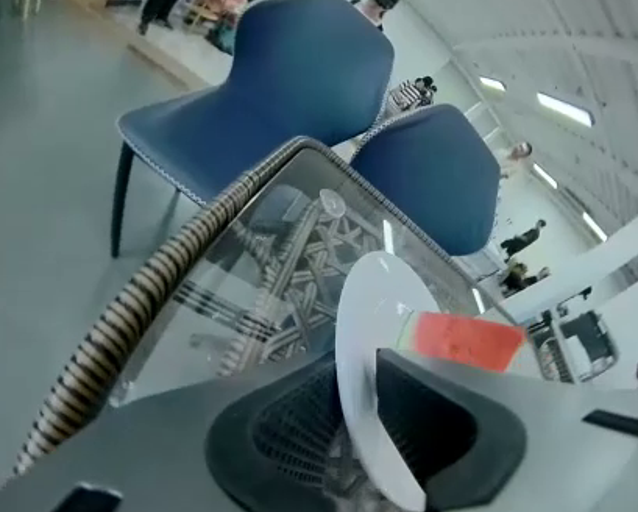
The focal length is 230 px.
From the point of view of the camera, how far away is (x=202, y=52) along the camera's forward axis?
1832 millimetres

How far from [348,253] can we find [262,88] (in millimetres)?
576

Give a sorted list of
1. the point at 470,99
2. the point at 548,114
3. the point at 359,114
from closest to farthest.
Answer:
the point at 359,114 → the point at 548,114 → the point at 470,99

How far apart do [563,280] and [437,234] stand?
224.4 cm

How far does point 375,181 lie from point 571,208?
5.84 meters

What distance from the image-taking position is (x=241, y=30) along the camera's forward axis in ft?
1.44

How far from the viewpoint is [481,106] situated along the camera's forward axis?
4.42 metres

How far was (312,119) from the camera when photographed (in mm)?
556

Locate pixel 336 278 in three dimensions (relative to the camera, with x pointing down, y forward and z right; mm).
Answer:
(17, 174, 12)

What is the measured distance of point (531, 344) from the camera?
1.170ft

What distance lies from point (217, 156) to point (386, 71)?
0.47m

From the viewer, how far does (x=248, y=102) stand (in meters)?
0.56

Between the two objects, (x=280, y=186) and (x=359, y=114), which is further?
(x=359, y=114)

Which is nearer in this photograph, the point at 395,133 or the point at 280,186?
the point at 280,186

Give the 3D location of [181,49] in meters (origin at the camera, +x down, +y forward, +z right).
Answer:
(-1.856, 1.615, -1.368)

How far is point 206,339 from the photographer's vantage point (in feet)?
0.33

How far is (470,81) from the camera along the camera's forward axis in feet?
13.41

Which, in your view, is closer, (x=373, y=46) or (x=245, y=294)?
(x=245, y=294)

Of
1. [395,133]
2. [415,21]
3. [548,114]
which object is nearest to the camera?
[395,133]

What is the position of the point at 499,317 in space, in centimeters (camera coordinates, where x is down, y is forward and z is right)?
(11.6, 33.5, 31.1)

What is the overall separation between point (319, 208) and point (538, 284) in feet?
8.77

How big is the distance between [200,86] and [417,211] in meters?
1.77

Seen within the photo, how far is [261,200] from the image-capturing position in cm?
15.7
